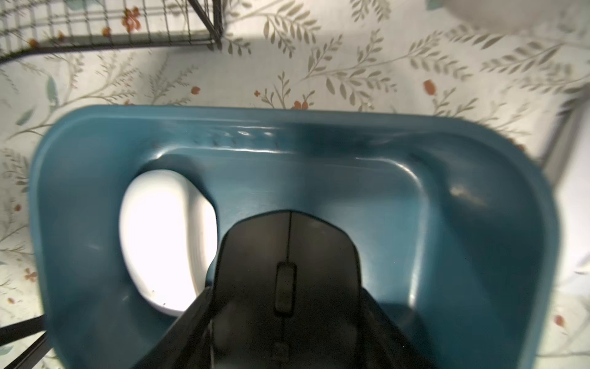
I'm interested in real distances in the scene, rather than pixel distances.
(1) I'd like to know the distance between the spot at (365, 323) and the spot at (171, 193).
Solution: I'd say 13.3 cm.
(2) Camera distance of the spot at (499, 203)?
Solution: Maybe 9.1 cm.
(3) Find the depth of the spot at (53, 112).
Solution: That's 17.5 cm.
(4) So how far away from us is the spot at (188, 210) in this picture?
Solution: 14.3 cm.
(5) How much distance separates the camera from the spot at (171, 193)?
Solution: Roughly 14.1 cm from the viewpoint.
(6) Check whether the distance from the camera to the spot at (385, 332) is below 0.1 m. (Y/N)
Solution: Y
